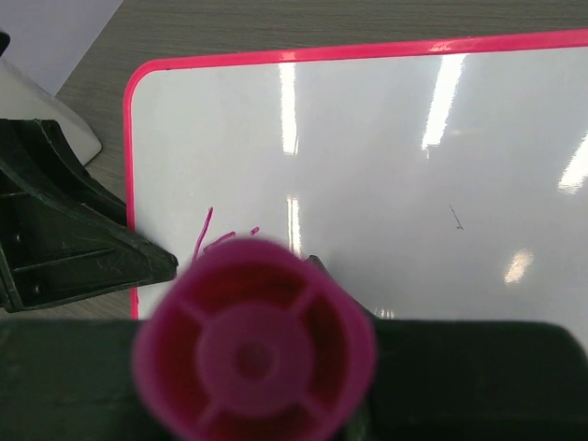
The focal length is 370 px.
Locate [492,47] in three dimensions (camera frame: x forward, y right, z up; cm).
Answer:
(13.6, 7.5, 6.5)

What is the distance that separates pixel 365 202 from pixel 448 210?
3.5cm

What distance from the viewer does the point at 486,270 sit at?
0.149 metres

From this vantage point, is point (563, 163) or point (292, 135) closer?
point (563, 163)

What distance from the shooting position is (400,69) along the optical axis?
0.150 metres

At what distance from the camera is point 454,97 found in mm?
144

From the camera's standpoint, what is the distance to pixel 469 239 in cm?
15.0

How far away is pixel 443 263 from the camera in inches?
6.14

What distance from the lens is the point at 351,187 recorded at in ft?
0.548

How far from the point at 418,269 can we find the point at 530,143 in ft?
0.216

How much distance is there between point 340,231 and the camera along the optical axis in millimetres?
173

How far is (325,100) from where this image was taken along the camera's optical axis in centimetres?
16.5

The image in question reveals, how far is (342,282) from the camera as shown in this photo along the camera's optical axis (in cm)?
17.7

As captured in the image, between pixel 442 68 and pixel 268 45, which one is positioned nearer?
pixel 442 68

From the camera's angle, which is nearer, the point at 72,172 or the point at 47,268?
the point at 47,268

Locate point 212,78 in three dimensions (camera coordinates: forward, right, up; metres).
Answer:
(0.187, -0.042, 0.073)

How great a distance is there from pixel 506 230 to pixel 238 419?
0.137 metres

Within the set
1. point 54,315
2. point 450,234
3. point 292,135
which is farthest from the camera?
point 54,315

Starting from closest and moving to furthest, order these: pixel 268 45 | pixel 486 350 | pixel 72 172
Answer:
pixel 486 350
pixel 72 172
pixel 268 45

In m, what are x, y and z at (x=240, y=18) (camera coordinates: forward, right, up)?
(0.479, -0.070, 0.267)

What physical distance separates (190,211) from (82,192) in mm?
75

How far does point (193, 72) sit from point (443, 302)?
167 millimetres

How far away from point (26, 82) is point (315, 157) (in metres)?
0.377
